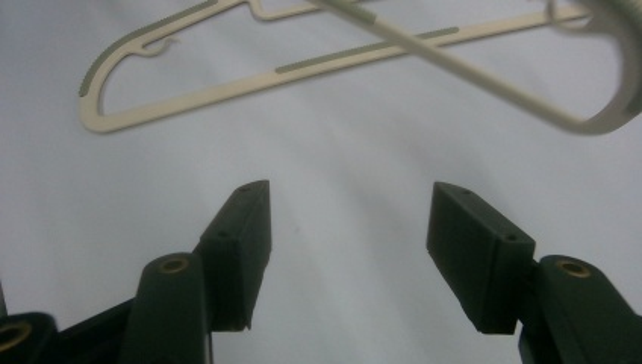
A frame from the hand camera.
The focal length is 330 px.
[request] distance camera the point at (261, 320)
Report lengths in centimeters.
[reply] 19.8
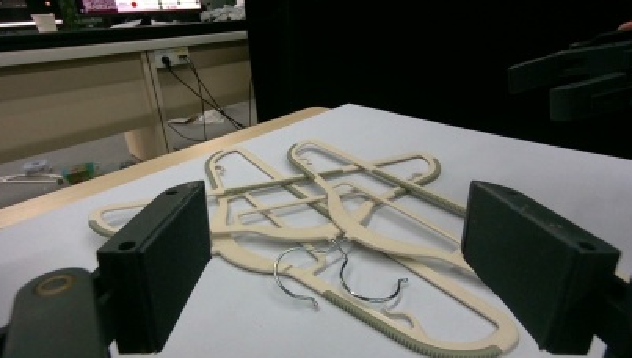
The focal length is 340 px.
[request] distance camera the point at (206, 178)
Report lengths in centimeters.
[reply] 44.0
